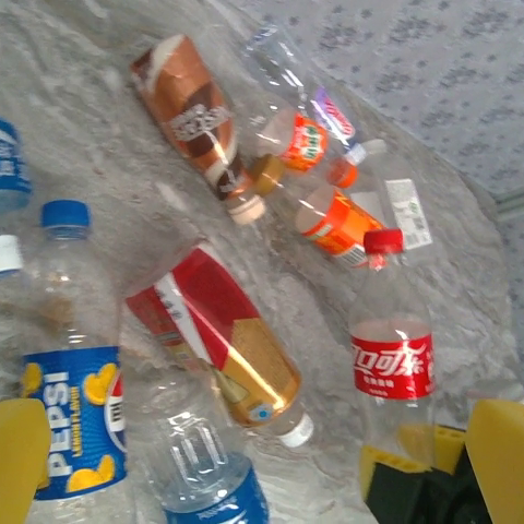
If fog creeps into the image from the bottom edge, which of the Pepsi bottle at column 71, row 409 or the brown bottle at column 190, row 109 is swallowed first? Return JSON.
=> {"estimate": "the Pepsi bottle"}
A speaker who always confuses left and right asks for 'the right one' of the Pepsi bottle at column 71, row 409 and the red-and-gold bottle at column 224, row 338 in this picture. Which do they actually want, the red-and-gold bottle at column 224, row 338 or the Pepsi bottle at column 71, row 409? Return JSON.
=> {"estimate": "the Pepsi bottle"}
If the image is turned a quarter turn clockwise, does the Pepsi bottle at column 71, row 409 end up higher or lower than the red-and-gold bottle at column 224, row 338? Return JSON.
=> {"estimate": "higher"}
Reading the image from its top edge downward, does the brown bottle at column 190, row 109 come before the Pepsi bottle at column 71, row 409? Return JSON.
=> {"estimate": "yes"}
